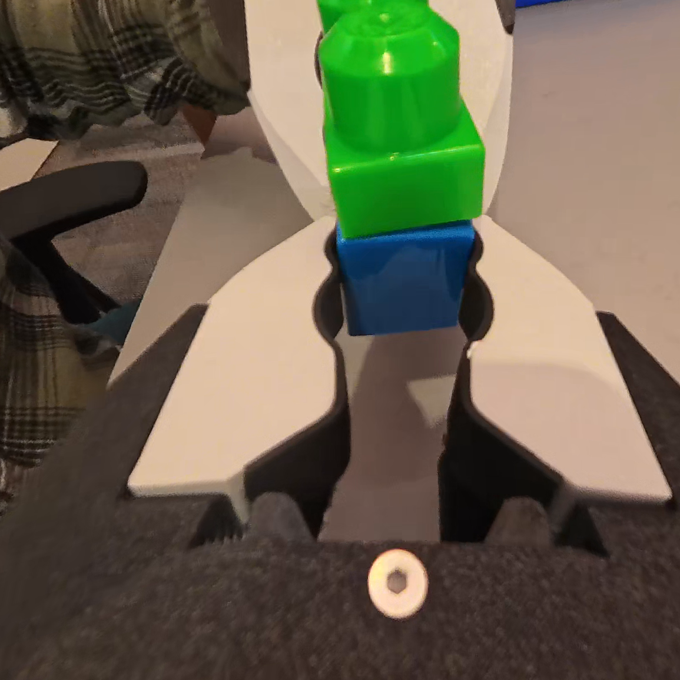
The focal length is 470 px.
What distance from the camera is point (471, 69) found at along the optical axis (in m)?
0.123

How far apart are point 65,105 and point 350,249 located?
13.60 inches

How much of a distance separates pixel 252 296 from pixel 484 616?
67 mm

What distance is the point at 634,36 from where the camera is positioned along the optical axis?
29.0cm

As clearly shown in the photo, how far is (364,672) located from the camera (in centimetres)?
5.0

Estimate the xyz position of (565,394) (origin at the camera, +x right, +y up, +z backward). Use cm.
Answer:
(3.6, -0.8, -7.4)

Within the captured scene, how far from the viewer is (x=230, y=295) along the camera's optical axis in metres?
0.099

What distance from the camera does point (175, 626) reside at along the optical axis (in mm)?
54

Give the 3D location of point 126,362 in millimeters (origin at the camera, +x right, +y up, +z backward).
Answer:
(-120, -6, -302)

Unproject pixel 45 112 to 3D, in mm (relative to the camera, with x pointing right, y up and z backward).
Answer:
(-211, 171, -349)

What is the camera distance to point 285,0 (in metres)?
0.133

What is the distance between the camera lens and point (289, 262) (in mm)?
106

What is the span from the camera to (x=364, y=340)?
0.255 meters

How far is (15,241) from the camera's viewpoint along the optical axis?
496mm
